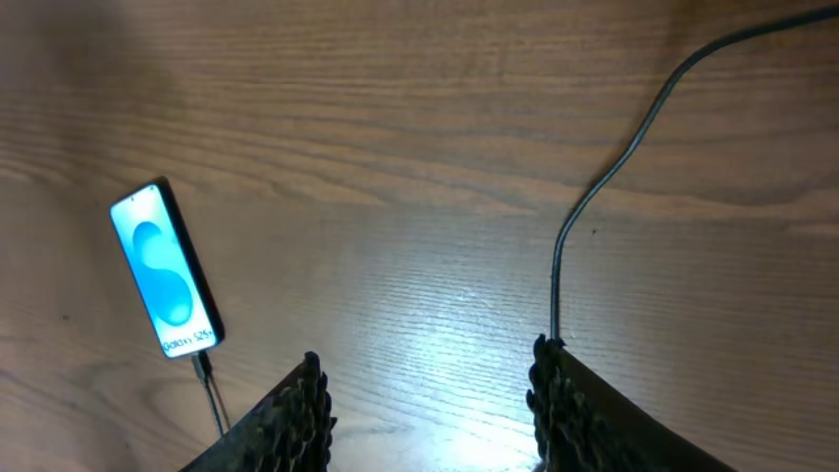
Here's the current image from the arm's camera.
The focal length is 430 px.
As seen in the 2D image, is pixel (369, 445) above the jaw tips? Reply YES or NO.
NO
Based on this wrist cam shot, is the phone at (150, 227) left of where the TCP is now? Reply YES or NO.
YES
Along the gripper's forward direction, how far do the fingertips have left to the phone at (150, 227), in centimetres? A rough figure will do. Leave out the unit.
28
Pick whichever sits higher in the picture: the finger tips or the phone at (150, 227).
the phone at (150, 227)
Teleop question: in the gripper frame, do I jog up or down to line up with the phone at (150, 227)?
down
